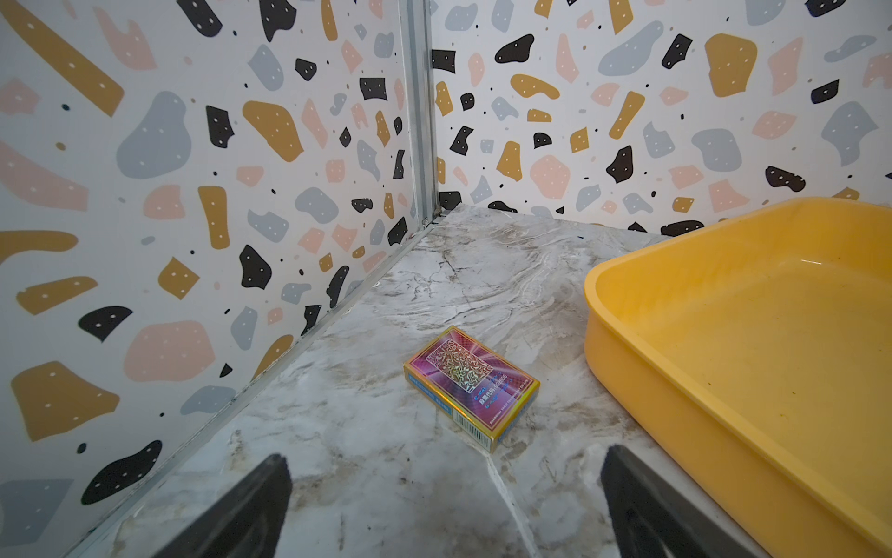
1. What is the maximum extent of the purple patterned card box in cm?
About 9 centimeters, I think.
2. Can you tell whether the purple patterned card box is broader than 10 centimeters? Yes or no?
No.
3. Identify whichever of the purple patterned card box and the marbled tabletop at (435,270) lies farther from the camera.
The marbled tabletop is the farther one.
